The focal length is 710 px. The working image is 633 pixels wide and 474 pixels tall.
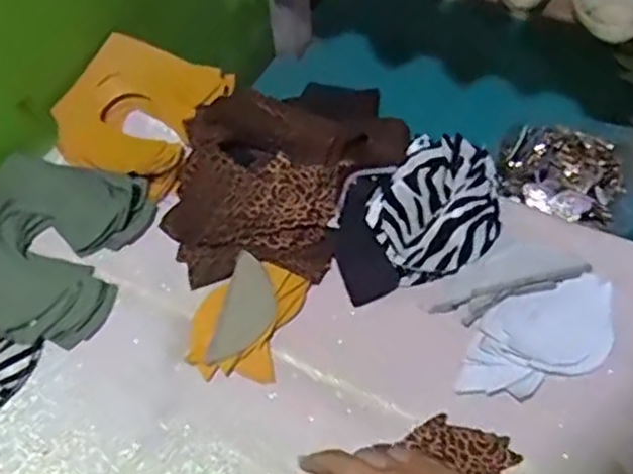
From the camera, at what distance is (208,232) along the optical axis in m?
0.657

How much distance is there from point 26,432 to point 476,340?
366mm

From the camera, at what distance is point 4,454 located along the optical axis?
55.5 centimetres

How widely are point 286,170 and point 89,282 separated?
200 millimetres

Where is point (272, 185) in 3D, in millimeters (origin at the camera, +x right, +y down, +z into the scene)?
(-40, -47, 638)

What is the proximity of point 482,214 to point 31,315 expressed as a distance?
40.0 cm

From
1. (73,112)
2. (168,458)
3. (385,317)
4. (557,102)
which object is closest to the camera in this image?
(168,458)

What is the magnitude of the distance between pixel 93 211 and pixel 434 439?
0.368 meters

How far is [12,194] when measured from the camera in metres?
0.657

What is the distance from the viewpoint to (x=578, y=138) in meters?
0.789

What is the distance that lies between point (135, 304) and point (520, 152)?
1.512ft

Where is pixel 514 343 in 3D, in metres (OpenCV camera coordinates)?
(0.163, 0.088, 0.574)

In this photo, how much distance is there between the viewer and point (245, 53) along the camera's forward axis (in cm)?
94.4

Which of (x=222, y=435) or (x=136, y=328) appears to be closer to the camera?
(x=222, y=435)

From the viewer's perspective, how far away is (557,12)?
0.666 meters

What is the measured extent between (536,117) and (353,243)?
14.28 inches

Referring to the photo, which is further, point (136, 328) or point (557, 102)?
point (557, 102)

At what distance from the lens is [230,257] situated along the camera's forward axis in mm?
638

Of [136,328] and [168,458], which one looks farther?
[136,328]

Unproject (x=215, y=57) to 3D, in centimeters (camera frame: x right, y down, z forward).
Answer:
(-13.2, -23.5, 93.2)

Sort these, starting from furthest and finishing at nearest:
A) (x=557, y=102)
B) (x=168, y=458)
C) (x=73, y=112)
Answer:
(x=557, y=102) > (x=73, y=112) > (x=168, y=458)

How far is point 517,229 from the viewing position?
2.066 ft

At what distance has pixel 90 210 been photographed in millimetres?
663
